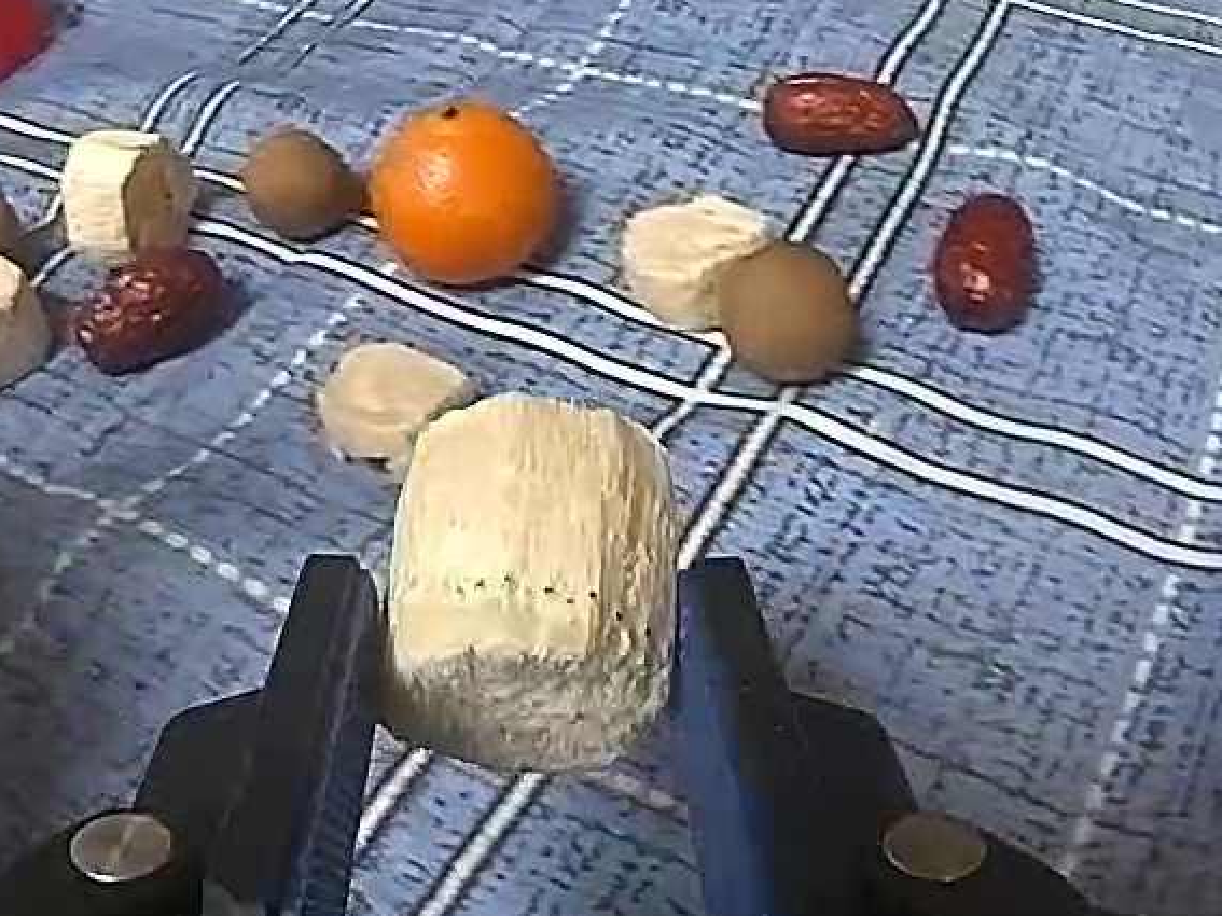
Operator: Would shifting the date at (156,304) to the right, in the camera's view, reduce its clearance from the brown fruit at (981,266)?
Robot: yes
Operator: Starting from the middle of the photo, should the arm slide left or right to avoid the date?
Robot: right
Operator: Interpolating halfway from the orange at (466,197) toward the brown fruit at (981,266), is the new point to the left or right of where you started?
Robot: right
